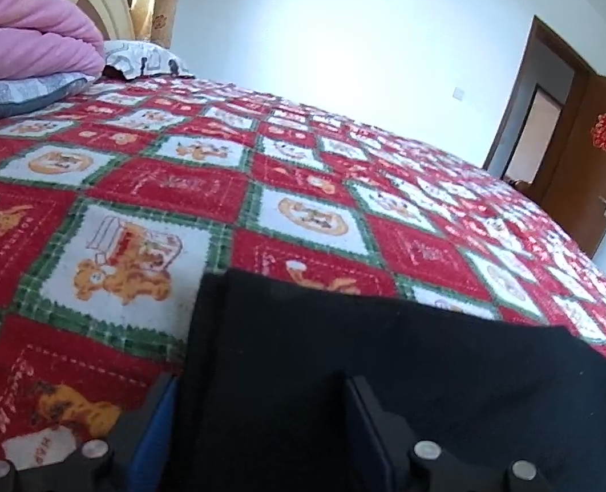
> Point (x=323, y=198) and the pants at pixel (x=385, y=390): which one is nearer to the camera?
pants at pixel (x=385, y=390)
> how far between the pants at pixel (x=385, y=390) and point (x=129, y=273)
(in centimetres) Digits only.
12.0
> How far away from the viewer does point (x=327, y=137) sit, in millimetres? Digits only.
627
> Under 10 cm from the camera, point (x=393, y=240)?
No
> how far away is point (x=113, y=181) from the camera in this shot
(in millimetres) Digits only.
209
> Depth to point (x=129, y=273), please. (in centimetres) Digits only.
14.4
